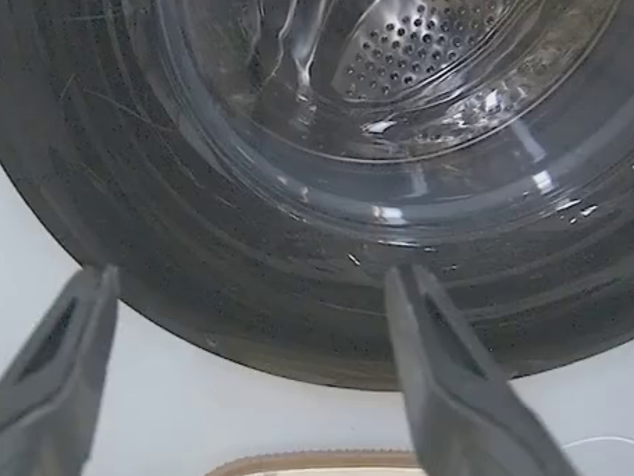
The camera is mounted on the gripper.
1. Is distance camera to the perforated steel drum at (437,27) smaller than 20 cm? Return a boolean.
false
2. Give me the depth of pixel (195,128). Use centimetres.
Roughly 39.7 cm from the viewpoint.
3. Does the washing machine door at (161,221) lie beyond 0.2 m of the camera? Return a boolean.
true
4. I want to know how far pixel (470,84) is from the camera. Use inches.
It's 17.3 in away.
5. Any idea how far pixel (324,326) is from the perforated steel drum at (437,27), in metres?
Straight line: 0.198 m.
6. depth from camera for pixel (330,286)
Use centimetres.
Around 43.2 cm.
